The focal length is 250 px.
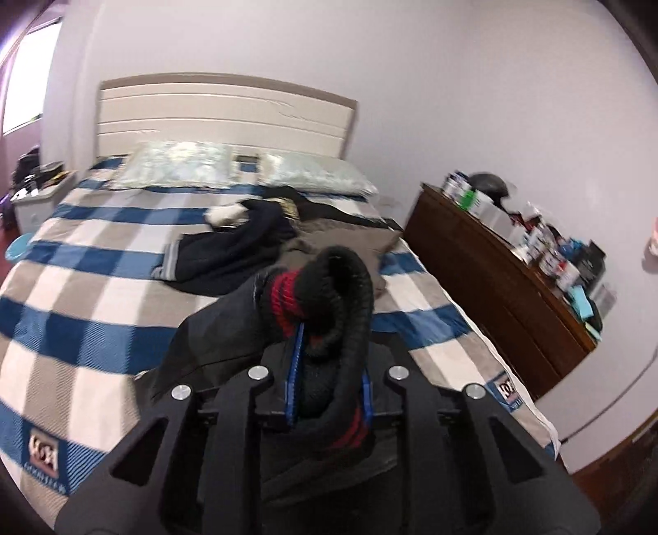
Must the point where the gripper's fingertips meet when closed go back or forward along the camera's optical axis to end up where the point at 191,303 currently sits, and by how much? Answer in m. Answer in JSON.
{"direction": "forward", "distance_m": 0.426}

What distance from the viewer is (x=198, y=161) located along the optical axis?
3.627ft

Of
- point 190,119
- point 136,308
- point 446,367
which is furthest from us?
point 190,119

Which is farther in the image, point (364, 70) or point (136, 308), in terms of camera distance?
point (364, 70)

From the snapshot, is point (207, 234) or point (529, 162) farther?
point (529, 162)

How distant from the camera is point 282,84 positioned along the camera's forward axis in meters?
1.21

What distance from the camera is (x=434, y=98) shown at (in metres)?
1.53

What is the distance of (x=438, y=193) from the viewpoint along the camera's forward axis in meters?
1.25

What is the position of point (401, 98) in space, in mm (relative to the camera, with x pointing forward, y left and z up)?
(1488, -536, 1234)

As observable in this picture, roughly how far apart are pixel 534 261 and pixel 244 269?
114.0 centimetres

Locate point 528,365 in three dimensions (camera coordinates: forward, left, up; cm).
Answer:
(74.3, -83.1, -40.8)

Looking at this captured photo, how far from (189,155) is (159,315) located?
38.86 inches

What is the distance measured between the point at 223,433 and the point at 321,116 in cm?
170.4

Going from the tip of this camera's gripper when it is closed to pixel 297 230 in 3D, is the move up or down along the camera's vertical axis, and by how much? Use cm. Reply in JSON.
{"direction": "up", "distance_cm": 14.3}

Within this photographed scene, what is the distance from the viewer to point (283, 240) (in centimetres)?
69.7

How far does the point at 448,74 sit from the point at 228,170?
70.98 inches

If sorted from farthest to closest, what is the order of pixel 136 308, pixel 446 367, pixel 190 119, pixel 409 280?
1. pixel 190 119
2. pixel 409 280
3. pixel 446 367
4. pixel 136 308

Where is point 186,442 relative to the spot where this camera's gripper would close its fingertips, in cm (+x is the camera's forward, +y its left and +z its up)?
(-8.5, 3.7, -1.1)

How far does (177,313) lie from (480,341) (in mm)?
870

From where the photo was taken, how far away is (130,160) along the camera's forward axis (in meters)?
0.96

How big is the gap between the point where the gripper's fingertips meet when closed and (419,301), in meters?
0.72

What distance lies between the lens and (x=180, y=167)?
1.05m

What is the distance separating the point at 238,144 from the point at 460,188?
4.280ft

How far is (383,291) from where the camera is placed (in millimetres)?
779

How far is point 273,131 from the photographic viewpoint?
1375 mm

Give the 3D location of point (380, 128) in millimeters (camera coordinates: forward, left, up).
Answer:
(1609, -380, 1005)
